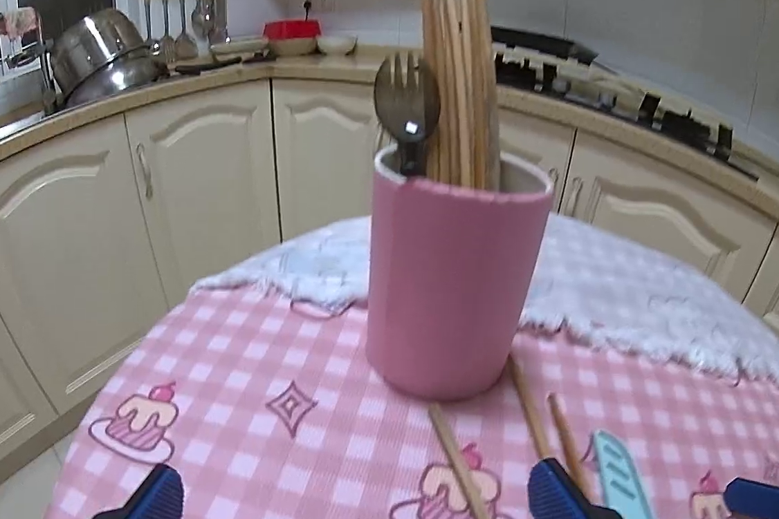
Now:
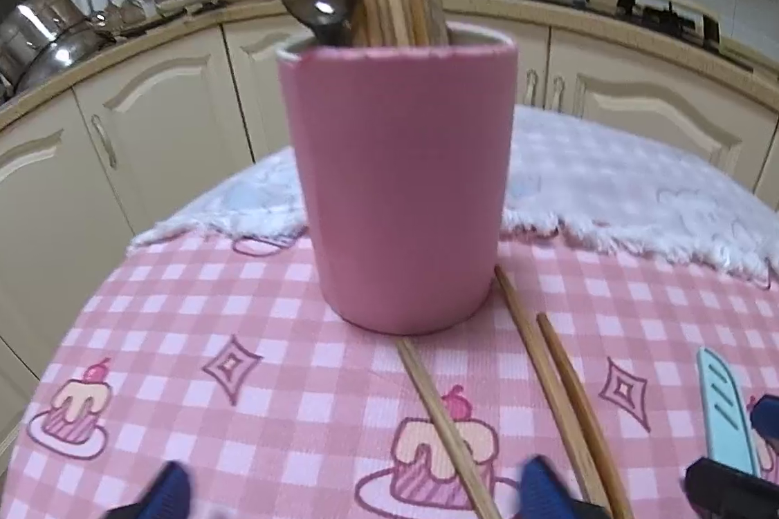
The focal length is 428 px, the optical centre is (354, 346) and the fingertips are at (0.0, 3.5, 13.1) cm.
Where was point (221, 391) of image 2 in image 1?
[282, 425]
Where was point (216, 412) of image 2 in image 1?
[277, 441]
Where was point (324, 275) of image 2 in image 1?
[375, 345]
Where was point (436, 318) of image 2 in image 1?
[461, 389]
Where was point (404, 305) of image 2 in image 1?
[438, 377]
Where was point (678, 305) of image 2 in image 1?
[653, 395]
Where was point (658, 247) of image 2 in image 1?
[643, 348]
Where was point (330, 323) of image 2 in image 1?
[374, 383]
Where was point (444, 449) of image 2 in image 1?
[459, 489]
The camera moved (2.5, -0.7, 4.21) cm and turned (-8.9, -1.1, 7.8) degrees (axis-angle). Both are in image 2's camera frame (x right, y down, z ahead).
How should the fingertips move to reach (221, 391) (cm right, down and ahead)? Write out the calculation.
In image 1: (282, 425)
Lens distortion: small
Without the rotation = (282, 425) rotated by (8.9, 1.1, -7.8) degrees = (298, 366)
Parallax in x = 298 − 221 = 77 px
Pixels from centre = 298 − 354 = -56 px
Depth = (focal length × move right − pixels from centre × move ahead) / parallax = (428 × 2.5 − (-56) × 4.21) / 77 = (1070 − (-235.76)) / 77 = 1305.76 / 77 = 17.0 cm
Right of the camera ≈ -5.5 cm
Down from the camera ≈ 1.9 cm
From the fingertips = (right, down, depth) − fingertips = (-5.5, 1.9, 17.0) − (0.0, 3.5, 13.1) = (-5.5, -1.6, 3.9) cm
Would the fingertips close on that exact spot? no
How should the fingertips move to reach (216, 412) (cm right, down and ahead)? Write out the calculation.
In image 1: (277, 441)
Lens distortion: small
Without the rotation = (277, 441) rotated by (8.9, 1.1, -7.8) degrees = (296, 382)
Parallax in x = 296 − 216 = 80 px
Pixels from centre = 296 − 354 = -58 px
Depth = (focal length × move right − pixels from centre × move ahead) / parallax = (428 × 2.5 − (-58) × 4.21) / 80 = (1070 − (-244.18)) / 80 = 1314.18 / 80 = 16.4 cm
Right of the camera ≈ -5.6 cm
Down from the camera ≈ 2.7 cm
From the fingertips = (right, down, depth) − fingertips = (-5.6, 2.7, 16.4) − (0.0, 3.5, 13.1) = (-5.6, -0.8, 3.3) cm
Would the fingertips close on that exact spot? no
